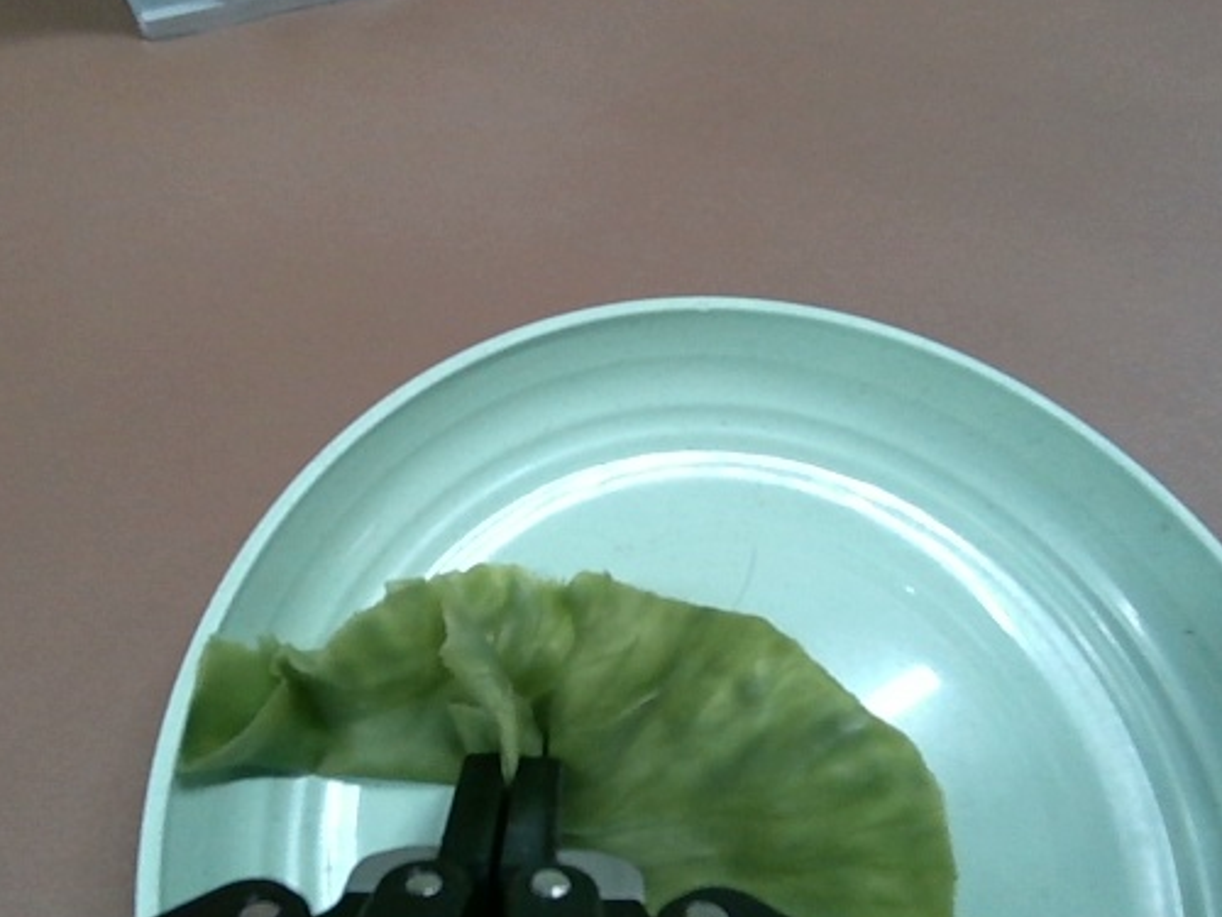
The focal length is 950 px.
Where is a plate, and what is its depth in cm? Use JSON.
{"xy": [810, 468], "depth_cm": 19.9}
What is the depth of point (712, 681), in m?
0.157
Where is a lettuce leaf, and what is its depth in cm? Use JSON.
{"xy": [727, 766], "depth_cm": 15.4}
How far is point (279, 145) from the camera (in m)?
0.244
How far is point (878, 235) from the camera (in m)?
0.249
